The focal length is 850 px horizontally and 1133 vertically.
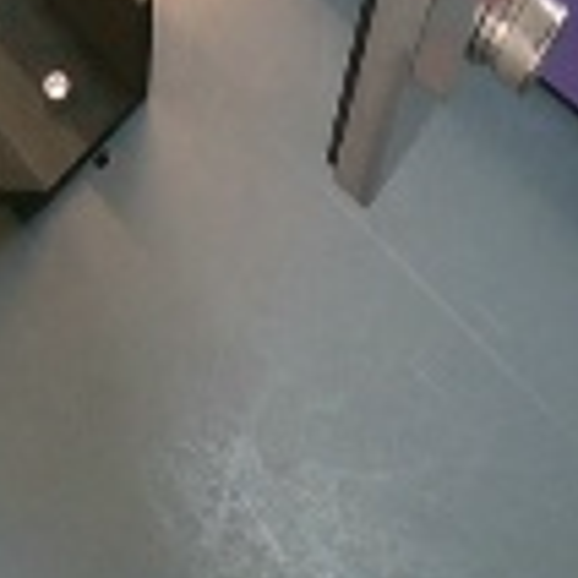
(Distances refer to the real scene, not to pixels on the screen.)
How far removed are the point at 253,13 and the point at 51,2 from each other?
89 millimetres

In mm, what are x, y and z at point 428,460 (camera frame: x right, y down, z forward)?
(46, 43, 316)

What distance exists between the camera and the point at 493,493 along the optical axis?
0.316 metres

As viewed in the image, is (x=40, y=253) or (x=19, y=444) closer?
(x=19, y=444)

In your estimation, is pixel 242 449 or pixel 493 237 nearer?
pixel 242 449

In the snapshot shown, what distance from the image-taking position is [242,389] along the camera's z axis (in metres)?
0.313

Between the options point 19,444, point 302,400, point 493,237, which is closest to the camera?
point 19,444

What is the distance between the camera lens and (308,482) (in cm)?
30.6

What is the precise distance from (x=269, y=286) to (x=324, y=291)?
0.020m

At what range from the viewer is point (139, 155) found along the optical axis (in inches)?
13.33

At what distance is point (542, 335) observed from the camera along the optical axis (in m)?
0.340

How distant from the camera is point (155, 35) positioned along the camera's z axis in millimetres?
360

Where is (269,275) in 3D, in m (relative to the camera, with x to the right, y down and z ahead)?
(-0.008, -0.004, 0.330)

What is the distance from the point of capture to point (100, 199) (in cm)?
32.9

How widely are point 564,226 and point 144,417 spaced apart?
0.175m

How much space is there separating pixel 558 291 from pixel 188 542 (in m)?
0.159

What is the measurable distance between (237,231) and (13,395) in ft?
0.318

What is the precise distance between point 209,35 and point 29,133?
87 millimetres

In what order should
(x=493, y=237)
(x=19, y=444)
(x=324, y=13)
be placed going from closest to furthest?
(x=19, y=444)
(x=493, y=237)
(x=324, y=13)

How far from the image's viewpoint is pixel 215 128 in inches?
13.73

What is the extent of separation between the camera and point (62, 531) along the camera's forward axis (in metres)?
0.286

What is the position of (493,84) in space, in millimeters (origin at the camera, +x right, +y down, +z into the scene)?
(86, -66, 377)
